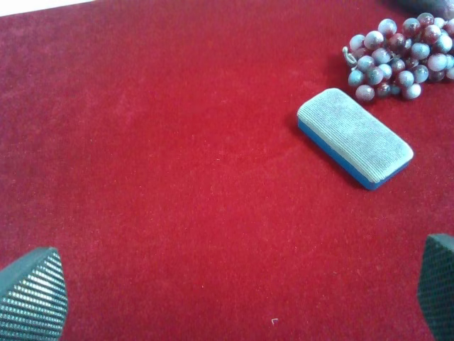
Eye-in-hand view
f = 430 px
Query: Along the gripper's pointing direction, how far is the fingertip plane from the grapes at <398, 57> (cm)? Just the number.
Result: 36.6
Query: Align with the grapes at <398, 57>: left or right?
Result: right
